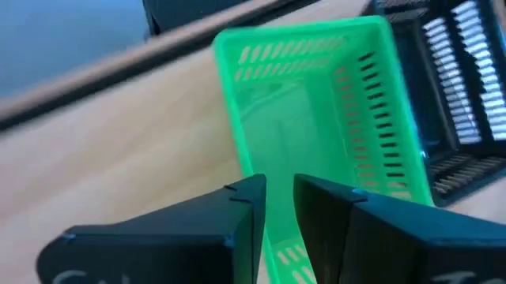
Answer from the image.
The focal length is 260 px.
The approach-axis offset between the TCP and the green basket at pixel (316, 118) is 12.2 cm.
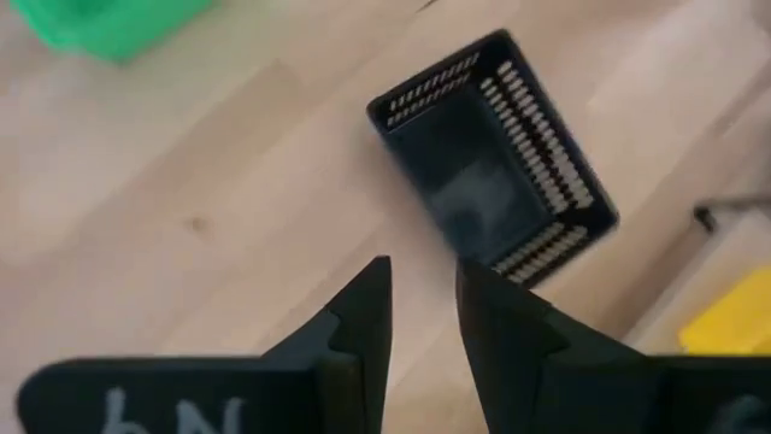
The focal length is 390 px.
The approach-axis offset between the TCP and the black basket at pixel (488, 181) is 20.6 cm.
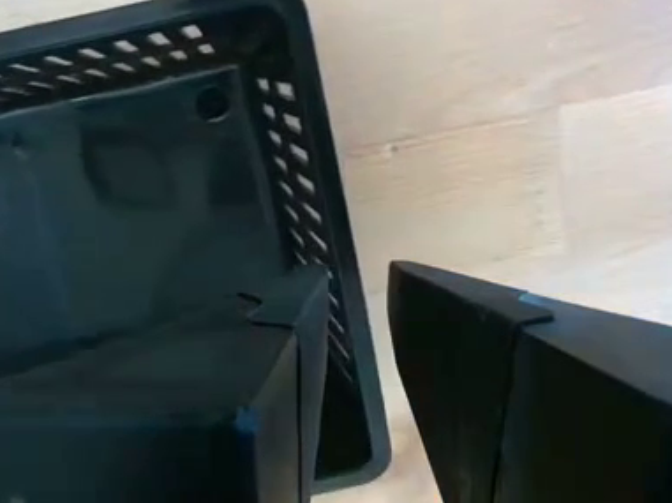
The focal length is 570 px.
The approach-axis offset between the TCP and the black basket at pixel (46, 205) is 5.7 cm.
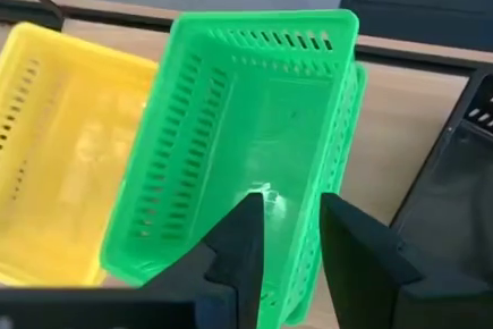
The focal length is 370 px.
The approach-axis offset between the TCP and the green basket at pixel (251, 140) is 15.7 cm.
